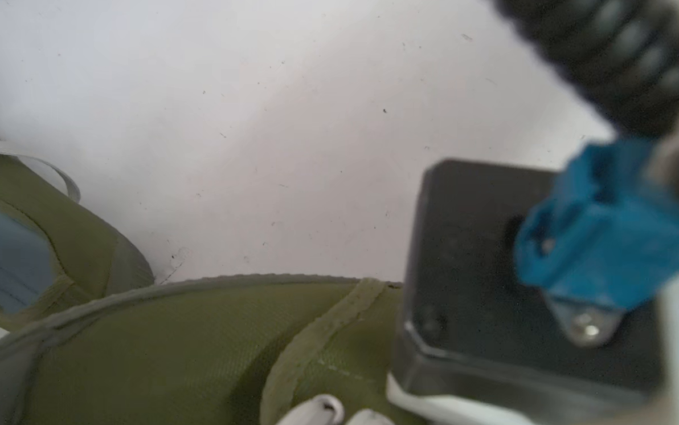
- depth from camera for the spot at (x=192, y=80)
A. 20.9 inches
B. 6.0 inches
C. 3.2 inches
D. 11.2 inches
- D
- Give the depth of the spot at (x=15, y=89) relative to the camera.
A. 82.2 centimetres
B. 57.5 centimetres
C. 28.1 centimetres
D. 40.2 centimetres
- C
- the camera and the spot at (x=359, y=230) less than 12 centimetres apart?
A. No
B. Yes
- A
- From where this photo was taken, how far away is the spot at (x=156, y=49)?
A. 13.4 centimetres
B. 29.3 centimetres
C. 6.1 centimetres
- B
